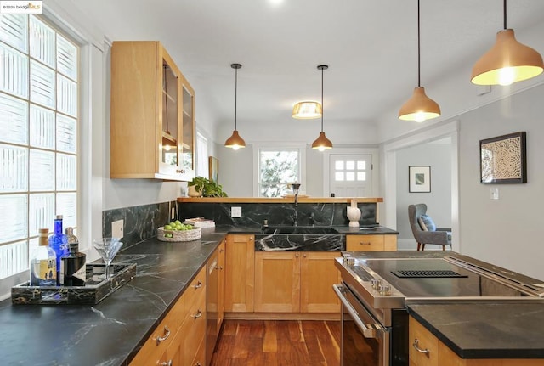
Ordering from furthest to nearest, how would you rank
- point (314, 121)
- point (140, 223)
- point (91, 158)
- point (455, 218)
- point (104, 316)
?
point (314, 121) > point (455, 218) > point (140, 223) > point (91, 158) > point (104, 316)

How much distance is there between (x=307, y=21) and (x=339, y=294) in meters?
2.03

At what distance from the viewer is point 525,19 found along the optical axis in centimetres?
260

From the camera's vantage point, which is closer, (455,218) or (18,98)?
(18,98)

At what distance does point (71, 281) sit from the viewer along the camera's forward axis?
4.08ft

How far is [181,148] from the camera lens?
256cm

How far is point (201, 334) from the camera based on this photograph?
1904mm

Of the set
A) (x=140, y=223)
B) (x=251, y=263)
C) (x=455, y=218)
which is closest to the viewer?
(x=140, y=223)

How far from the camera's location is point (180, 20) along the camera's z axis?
255 cm

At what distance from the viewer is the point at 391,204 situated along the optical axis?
5.97 m

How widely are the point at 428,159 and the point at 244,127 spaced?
3.92 m

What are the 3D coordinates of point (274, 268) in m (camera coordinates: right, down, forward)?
(0.02, 0.81, 3.10)

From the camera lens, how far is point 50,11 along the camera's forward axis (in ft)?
4.81

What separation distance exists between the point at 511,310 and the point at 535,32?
271 cm

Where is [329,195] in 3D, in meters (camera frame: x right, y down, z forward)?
(1.10, 0.24, 6.32)

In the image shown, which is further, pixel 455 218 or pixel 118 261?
pixel 455 218

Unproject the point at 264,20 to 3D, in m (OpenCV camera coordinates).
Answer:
(-0.06, -1.26, 2.56)

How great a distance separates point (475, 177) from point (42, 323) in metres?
3.89

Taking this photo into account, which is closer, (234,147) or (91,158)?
(91,158)

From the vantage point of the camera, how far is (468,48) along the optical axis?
10.2 ft

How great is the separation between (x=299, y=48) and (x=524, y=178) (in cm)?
230

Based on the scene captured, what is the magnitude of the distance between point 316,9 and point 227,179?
4.31 m

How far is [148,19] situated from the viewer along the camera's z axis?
2.46 meters
